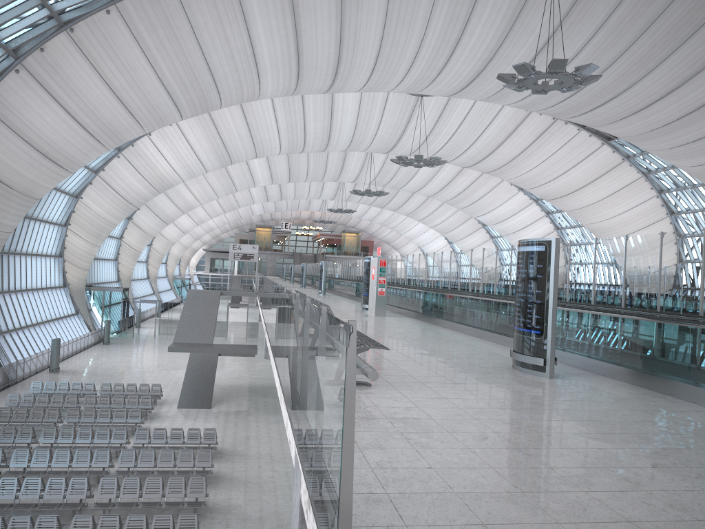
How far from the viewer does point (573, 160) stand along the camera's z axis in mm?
48662

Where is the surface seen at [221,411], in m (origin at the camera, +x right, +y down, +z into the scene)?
(-5.69, 6.37, 26.47)

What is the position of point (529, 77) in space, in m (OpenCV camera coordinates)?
(6.85, -7.25, 23.69)

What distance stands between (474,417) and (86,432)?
58.0 feet

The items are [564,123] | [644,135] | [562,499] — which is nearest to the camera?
[562,499]

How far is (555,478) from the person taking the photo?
13.0ft

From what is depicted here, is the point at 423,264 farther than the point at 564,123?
No

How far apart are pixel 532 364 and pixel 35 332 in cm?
3578

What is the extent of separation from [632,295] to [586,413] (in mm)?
5443

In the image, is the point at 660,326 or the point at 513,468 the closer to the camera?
the point at 513,468

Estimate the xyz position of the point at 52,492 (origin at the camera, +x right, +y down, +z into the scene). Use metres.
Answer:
(-7.54, 5.72, 15.35)

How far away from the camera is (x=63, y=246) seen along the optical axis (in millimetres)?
44363

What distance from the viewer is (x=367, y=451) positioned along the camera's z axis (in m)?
4.36

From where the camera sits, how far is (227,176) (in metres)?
63.3

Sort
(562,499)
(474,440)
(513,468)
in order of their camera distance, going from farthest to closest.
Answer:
(474,440), (513,468), (562,499)

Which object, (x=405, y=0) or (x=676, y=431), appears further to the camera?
(x=405, y=0)

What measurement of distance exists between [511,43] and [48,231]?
31.8 meters

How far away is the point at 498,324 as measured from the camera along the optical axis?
498 inches

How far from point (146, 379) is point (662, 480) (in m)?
32.0

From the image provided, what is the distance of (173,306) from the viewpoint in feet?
170

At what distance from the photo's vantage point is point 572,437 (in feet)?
16.6

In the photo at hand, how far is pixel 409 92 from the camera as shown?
3646 cm

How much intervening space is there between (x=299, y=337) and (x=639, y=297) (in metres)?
7.90
